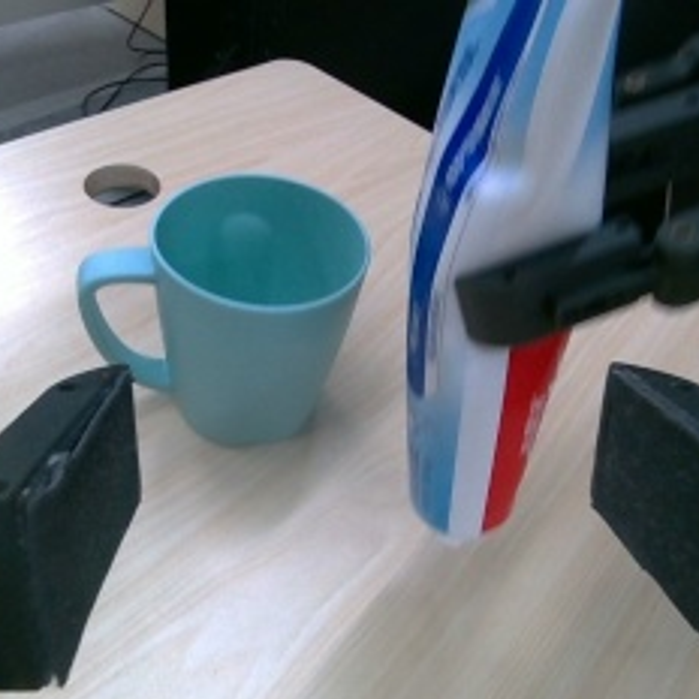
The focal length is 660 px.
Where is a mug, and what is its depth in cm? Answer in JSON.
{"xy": [254, 263], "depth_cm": 31.6}
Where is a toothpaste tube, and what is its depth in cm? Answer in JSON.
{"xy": [513, 176], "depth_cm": 13.9}
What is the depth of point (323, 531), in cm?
28.9
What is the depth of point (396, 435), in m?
0.330
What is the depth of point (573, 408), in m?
0.361
